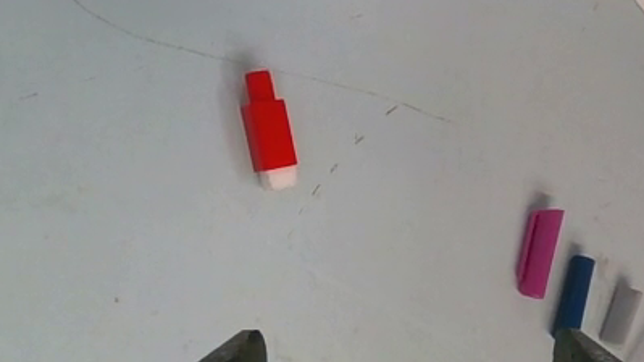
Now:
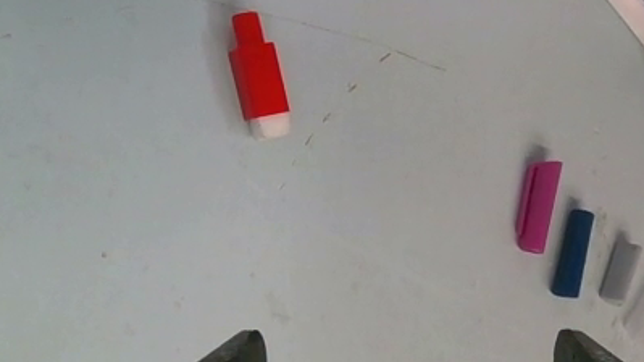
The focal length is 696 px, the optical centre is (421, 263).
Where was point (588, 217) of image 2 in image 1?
[589, 262]
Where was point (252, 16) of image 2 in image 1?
[264, 75]
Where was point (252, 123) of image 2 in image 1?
[261, 175]
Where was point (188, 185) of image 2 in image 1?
[198, 233]
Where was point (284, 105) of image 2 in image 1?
[293, 158]
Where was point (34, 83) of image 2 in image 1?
[57, 139]
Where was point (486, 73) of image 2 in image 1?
[491, 124]
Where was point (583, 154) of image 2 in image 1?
[585, 202]
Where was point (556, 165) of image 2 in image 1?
[558, 213]
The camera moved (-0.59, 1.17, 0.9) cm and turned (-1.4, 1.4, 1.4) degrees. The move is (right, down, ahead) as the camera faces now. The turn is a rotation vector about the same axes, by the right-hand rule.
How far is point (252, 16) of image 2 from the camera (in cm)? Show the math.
In image 1: (264, 75)
Lens distortion: small
Without the rotation = (264, 75) rotated by (1.4, -1.4, -1.4) degrees = (240, 60)
Disparity in y = 60 − 16 = 44 px
Pixels from centre = 60 − 263 = -203 px
Depth = (focal length × move down − pixels from centre × move ahead) ÷ disparity = (696 × 1.17 − (-203) × 0.9) ÷ 44 = (814.32 − (-182.7)) ÷ 44 = 997.02 ÷ 44 = 22.7 cm
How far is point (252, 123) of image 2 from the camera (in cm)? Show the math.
In image 1: (261, 175)
Lens distortion: small
Without the rotation = (261, 175) rotated by (1.4, -1.4, -1.4) degrees = (240, 161)
Disparity in y = 161 − 123 = 38 px
Pixels from centre = 161 − 263 = -102 px
Depth = (focal length × move down − pixels from centre × move ahead) ÷ disparity = (696 × 1.17 − (-102) × 0.9) ÷ 38 = (814.32 − (-91.8)) ÷ 38 = 906.12 ÷ 38 = 23.8 cm
